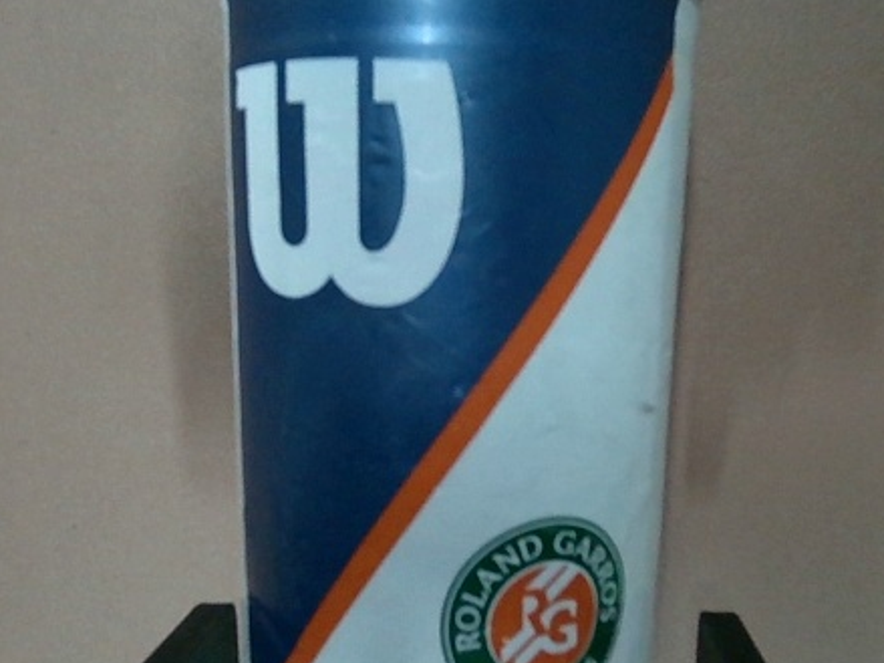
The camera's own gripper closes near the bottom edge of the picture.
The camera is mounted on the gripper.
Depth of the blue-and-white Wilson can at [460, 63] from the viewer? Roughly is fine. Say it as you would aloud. Four inches.
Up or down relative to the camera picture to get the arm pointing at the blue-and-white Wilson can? Up.
